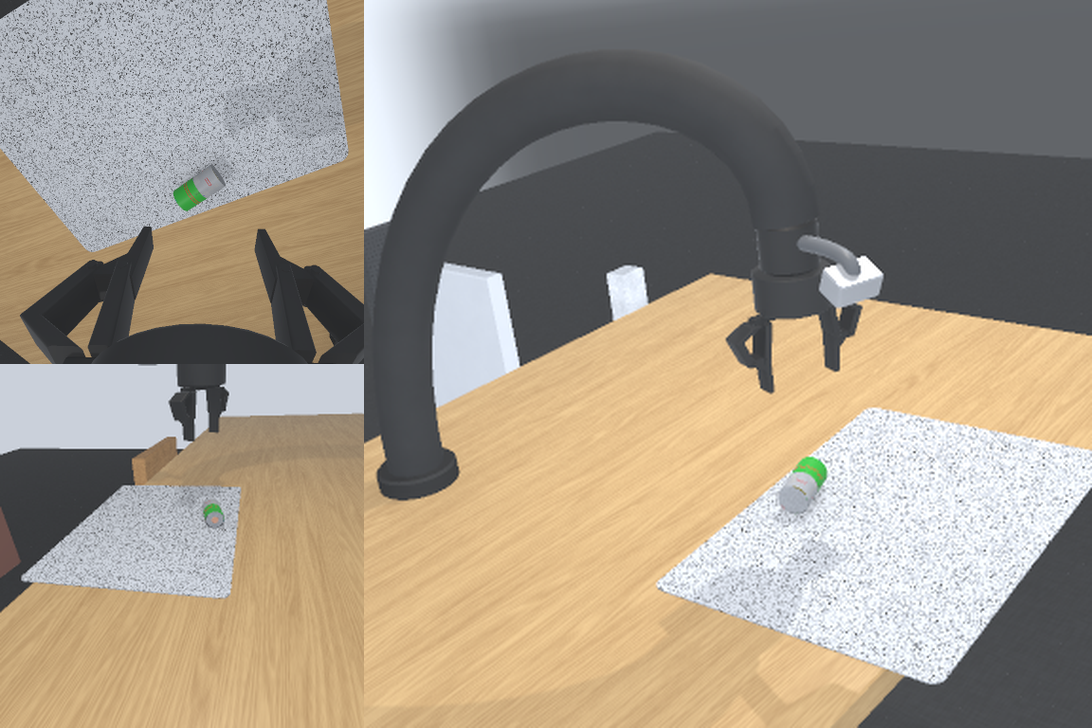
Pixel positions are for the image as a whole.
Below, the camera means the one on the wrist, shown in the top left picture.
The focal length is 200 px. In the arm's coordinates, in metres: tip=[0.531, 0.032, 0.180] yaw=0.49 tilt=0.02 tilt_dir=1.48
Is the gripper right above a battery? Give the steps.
Battery: at (199, 188)
Going straight down, the gripper lands at: (204, 172)
Gap right in the image ≈ -0.005 m
Gap up in the image ≈ -0.016 m
Image right, in the arm's axes = (cos(yaw), sin(yaw)) = (cos(0.49), sin(0.49)) = (0.882, 0.471)
Image up, in the arm's axes = (-sin(yaw), cos(yaw)) = (-0.471, 0.882)
Move = gap right × image right + gap up × image up = -0.005 × (0.882, 0.471) + (-0.016) × (-0.471, 0.882) = (0.003, -0.016) m
Goal = tip + move = (0.531, 0.032) + (0.003, -0.016) = (0.534, 0.016) m
Length of the move = √(0.003² + (-0.016)²) = 0.016 m
Lined up (within 0.02 m)? 0.016 < 0.02, so yes
